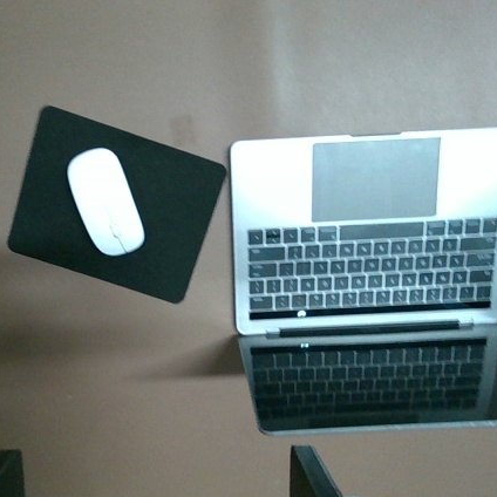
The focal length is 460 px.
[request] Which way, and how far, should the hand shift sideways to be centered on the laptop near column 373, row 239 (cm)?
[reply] Right: 21.2 cm.
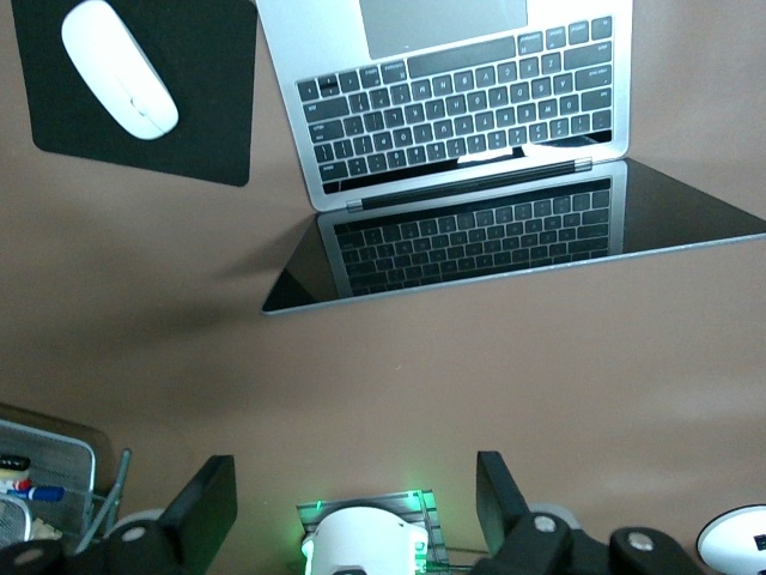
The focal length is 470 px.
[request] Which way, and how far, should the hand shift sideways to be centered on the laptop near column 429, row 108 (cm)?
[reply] Right: 4.8 cm.
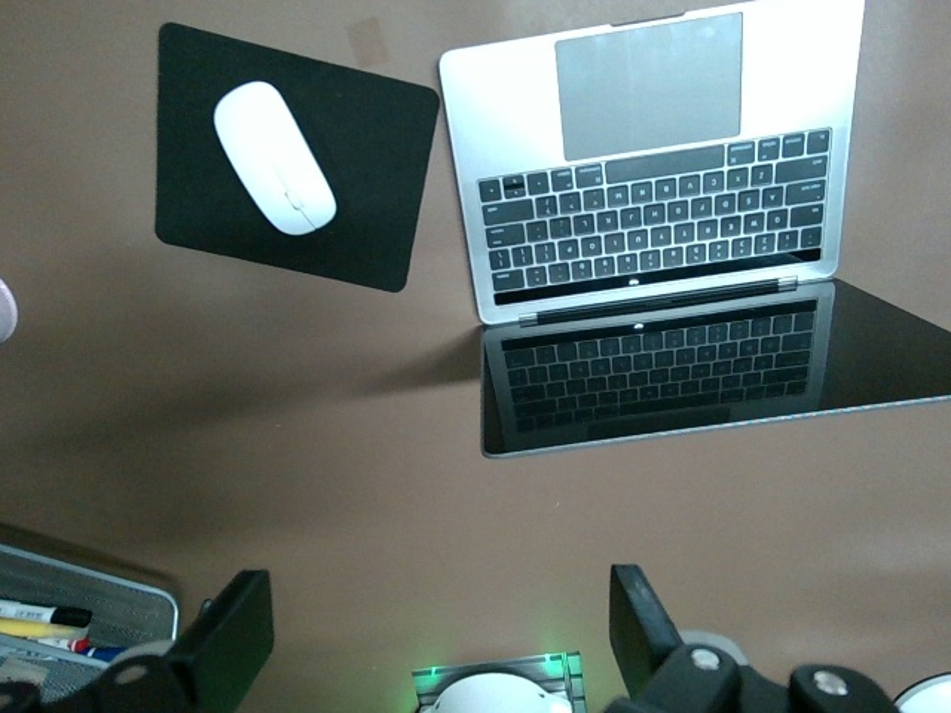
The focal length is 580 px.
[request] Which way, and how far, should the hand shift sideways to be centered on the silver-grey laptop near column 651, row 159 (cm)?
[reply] Right: 14.2 cm.
